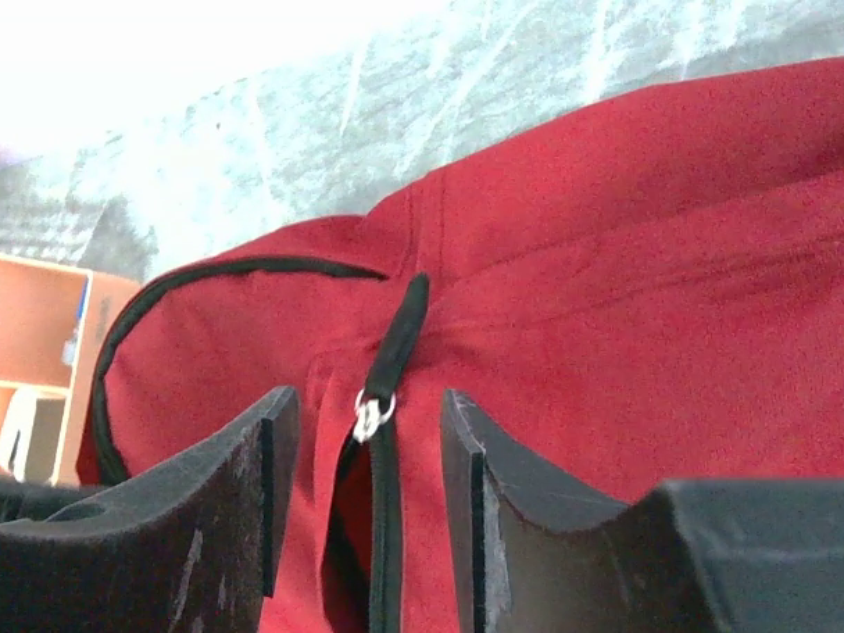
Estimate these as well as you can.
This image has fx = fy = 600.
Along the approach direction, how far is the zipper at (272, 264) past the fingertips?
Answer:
11.1 cm
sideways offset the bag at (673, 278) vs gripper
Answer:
8.8 cm right
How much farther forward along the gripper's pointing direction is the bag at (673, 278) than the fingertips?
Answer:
4.4 cm
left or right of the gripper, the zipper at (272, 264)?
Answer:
left
